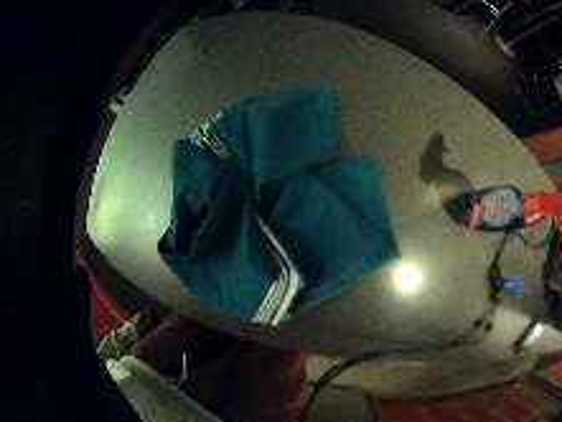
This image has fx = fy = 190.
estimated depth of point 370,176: 29.8 cm
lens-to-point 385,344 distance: 27.2 cm
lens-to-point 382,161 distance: 30.4 cm
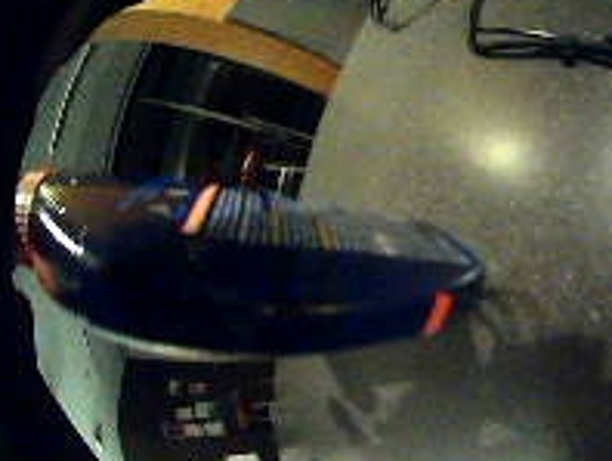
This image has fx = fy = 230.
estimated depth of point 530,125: 7.4 cm
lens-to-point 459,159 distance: 11.7 cm
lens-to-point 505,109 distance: 8.8 cm
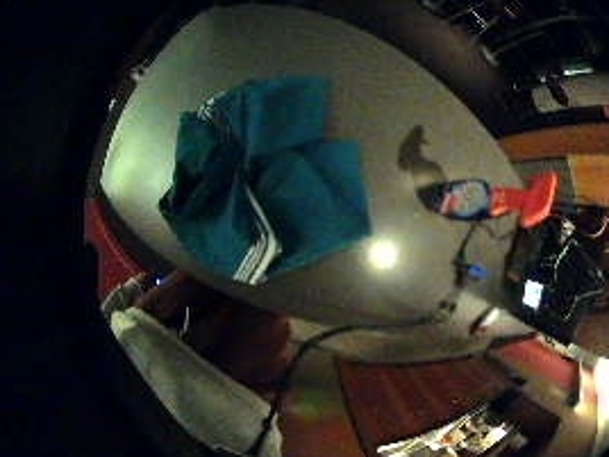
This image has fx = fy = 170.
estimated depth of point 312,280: 34.6 cm
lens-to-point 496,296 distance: 31.8 cm
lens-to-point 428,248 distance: 32.1 cm
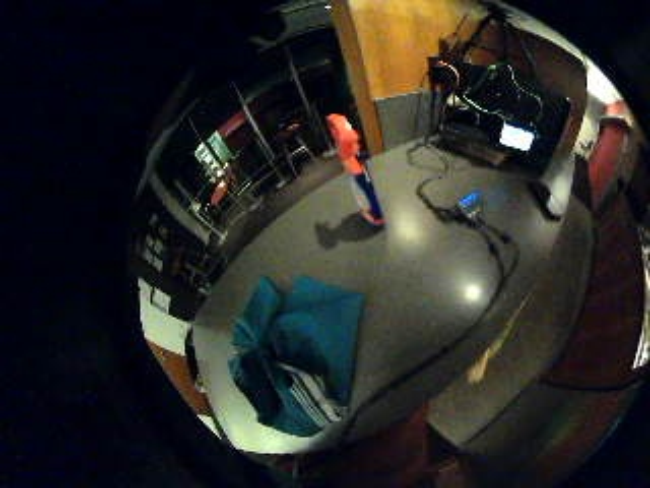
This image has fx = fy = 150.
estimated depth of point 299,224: 47.6 cm
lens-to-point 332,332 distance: 27.7 cm
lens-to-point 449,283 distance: 26.8 cm
